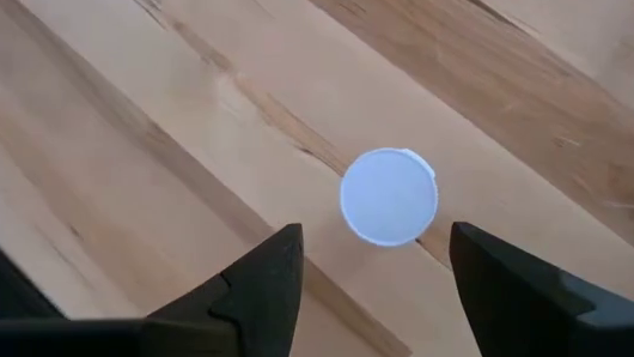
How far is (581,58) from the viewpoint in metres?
0.151

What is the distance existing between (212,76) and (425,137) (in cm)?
10.1

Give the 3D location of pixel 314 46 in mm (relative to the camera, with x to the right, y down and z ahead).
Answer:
(-1, -59, 173)

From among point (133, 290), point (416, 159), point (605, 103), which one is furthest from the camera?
point (133, 290)

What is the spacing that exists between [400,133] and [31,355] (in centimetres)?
14.5

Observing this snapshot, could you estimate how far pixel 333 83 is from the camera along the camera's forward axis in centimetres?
17.1

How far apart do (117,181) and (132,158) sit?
1.3 centimetres

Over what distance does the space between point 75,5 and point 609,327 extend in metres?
0.240

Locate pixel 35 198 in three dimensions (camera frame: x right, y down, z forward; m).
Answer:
(-0.135, 0.009, 0.196)

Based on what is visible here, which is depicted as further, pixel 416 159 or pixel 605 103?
pixel 605 103

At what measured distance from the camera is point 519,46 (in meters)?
0.156

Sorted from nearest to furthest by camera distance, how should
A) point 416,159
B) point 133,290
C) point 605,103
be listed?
point 416,159 < point 605,103 < point 133,290

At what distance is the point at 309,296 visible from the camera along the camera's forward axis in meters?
0.169

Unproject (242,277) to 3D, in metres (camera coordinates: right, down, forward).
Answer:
(-0.014, 0.018, 0.074)

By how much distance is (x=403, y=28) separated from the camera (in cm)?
16.6

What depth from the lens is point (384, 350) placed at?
0.162 m

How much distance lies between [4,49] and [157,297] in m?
0.147

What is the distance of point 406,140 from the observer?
0.536 feet

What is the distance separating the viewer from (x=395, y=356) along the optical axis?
0.161m

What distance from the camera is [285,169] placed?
173mm

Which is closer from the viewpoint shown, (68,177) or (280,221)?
(280,221)

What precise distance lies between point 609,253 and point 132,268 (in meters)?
0.206

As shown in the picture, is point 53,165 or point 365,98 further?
point 53,165
